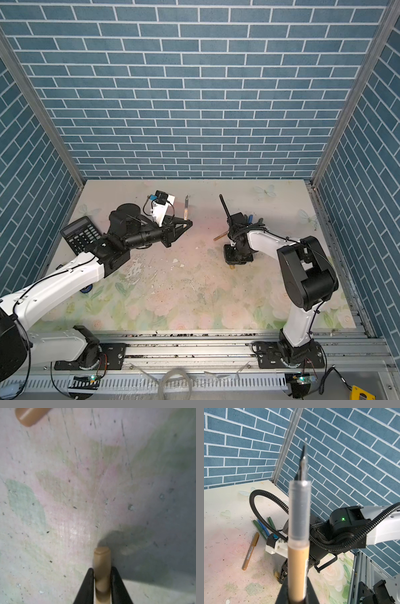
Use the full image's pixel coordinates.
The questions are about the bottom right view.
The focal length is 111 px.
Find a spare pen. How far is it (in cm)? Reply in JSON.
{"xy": [251, 551], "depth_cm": 37.5}
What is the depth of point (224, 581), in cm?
30.0
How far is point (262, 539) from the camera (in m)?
0.436
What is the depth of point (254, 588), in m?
0.318
